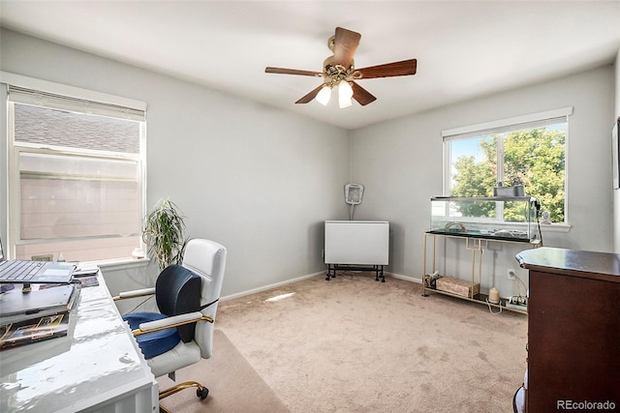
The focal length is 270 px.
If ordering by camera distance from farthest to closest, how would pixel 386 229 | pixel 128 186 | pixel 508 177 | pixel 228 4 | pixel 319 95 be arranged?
pixel 386 229 → pixel 508 177 → pixel 128 186 → pixel 319 95 → pixel 228 4

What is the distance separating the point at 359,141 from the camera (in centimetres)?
481

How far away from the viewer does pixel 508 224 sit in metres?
3.18

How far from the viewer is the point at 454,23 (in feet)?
6.55

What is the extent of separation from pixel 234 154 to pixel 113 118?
4.09ft

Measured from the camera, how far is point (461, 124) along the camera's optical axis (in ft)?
11.8

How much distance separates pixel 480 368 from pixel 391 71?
2.27m

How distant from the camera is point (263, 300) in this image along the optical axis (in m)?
3.33

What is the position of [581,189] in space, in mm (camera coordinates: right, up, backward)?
(2752, 177, -2742)

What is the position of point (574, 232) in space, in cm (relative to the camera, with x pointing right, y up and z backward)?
(272, -27, -278)

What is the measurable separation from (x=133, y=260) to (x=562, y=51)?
433 centimetres

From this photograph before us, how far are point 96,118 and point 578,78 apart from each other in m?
4.72

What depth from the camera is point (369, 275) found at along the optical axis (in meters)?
4.45

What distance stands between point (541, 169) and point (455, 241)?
1243 mm

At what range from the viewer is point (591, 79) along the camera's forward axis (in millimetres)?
2680

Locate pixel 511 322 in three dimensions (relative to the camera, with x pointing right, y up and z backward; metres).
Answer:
(2.02, -1.17, -2.73)

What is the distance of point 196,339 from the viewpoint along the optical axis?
1505mm

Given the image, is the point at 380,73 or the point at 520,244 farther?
the point at 520,244

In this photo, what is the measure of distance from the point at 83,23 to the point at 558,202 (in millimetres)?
4655

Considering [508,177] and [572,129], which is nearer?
[572,129]

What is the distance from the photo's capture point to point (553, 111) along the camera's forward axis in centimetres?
288

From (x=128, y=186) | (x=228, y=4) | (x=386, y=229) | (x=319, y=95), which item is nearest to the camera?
(x=228, y=4)

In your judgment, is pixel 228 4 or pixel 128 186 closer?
pixel 228 4
